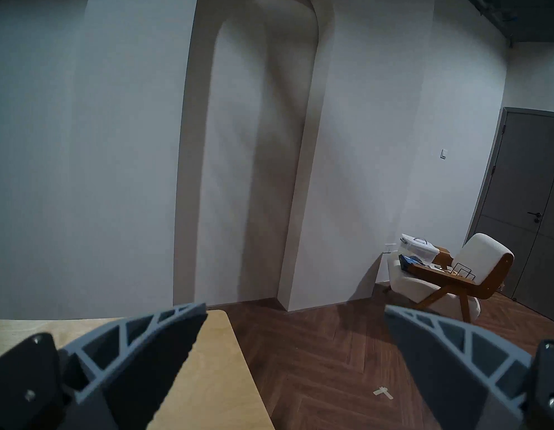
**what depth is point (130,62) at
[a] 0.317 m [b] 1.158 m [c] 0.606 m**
b

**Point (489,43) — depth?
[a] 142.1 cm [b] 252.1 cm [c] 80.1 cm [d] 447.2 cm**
b

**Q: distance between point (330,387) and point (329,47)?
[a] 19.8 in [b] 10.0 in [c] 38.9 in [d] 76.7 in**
d

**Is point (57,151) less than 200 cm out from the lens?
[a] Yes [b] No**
a

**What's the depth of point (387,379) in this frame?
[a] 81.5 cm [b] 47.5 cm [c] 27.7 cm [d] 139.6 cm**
d

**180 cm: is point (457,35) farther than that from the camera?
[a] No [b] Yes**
b

